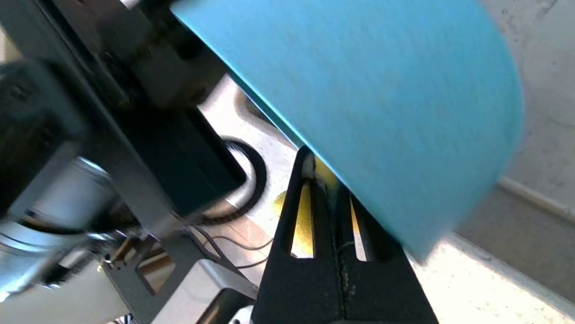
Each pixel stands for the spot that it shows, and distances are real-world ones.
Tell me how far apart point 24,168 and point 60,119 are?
0.080ft

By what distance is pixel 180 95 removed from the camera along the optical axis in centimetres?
12.8

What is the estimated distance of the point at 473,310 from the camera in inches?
10.43

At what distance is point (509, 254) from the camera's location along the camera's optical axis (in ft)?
0.918

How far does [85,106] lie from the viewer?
0.391 ft

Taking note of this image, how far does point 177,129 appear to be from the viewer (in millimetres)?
138

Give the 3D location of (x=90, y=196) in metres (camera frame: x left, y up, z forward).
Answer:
(0.083, -0.014, 0.145)

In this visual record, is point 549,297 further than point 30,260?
Yes

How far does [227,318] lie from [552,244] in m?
0.379

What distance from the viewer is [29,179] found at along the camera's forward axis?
12.3cm

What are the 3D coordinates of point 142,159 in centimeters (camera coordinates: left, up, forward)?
(4.9, 0.1, 11.8)

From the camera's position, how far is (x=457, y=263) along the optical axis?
269 millimetres

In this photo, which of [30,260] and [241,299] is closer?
[30,260]

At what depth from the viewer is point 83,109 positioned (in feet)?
0.390

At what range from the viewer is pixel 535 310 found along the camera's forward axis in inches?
9.44

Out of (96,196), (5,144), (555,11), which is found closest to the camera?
(5,144)

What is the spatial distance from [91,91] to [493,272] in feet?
0.922

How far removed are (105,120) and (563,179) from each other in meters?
0.456

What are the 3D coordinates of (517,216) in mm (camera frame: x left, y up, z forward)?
(-257, -61, 378)

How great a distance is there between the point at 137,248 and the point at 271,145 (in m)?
0.314

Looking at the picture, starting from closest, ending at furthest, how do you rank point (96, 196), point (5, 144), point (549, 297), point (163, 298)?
point (5, 144)
point (96, 196)
point (549, 297)
point (163, 298)

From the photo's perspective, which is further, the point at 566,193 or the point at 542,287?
the point at 566,193

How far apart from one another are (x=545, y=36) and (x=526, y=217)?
203 mm
